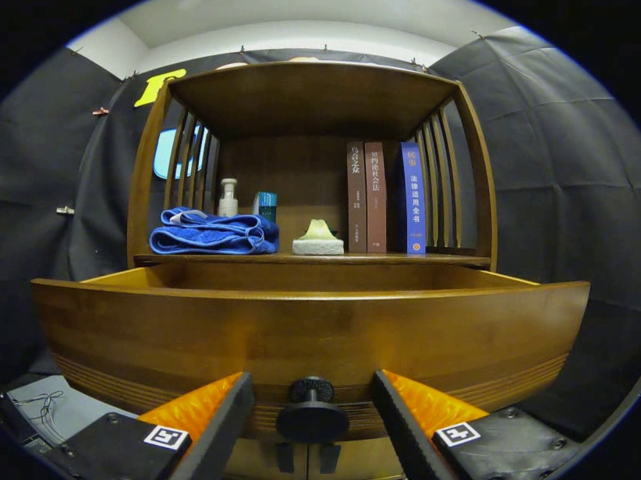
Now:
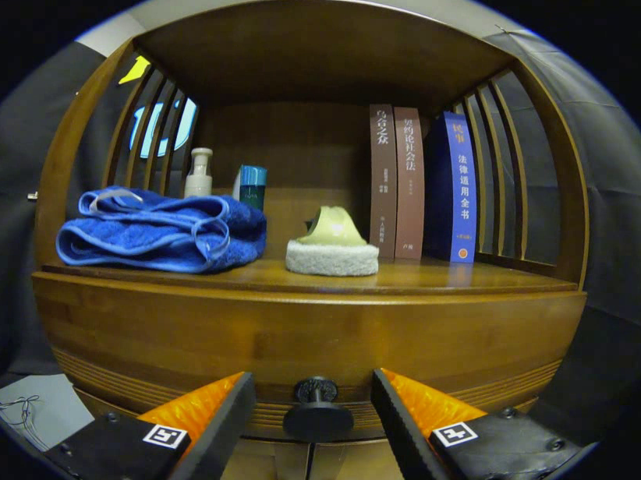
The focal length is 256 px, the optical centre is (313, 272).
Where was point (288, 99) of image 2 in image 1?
[289, 135]
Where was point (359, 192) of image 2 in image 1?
[341, 207]
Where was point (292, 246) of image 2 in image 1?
[295, 241]
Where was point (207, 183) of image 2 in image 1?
[235, 204]
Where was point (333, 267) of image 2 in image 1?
[316, 250]
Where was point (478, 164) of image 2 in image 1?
[429, 178]
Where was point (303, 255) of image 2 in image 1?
[301, 245]
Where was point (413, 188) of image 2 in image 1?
[378, 203]
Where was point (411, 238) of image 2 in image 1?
[377, 238]
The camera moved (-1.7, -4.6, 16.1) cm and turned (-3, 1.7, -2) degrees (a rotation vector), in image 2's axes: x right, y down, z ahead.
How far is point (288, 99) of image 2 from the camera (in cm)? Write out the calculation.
In image 1: (289, 135)
Lens distortion: too large to triangulate
Depth by eye: about 41.6 cm
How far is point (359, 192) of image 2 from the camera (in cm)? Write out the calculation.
In image 1: (341, 207)
Lens distortion: too large to triangulate
Depth by eye: about 46.2 cm
